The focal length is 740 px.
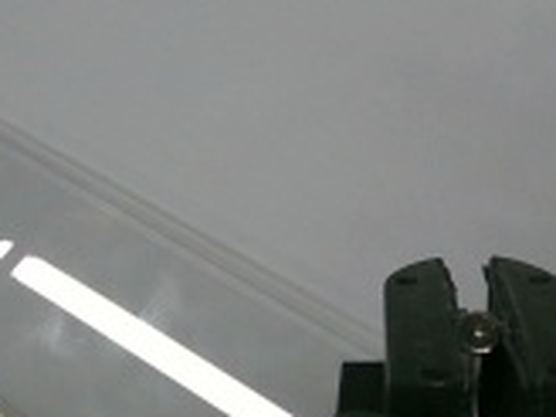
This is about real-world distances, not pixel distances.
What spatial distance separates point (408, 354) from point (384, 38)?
13.4 centimetres

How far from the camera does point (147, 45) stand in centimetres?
21.1

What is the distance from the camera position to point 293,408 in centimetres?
15.0

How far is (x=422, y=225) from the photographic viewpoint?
6.59 inches

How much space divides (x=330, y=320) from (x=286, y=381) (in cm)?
1.6

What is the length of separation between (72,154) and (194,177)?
0.106ft

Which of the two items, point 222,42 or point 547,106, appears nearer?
point 547,106

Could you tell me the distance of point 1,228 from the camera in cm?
18.6

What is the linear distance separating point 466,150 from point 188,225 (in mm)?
68

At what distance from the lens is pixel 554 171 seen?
0.17m

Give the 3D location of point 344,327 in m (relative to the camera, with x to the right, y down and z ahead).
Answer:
(0.015, 0.026, 0.158)

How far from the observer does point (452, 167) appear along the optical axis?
0.17 m

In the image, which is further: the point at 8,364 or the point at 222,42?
the point at 222,42

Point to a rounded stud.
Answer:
(472, 327)

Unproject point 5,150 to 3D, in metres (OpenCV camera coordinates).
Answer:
(-0.066, -0.014, 0.199)

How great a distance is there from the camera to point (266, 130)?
18.9 centimetres

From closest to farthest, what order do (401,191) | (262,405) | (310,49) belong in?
(262,405) → (401,191) → (310,49)

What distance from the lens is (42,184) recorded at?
0.19m
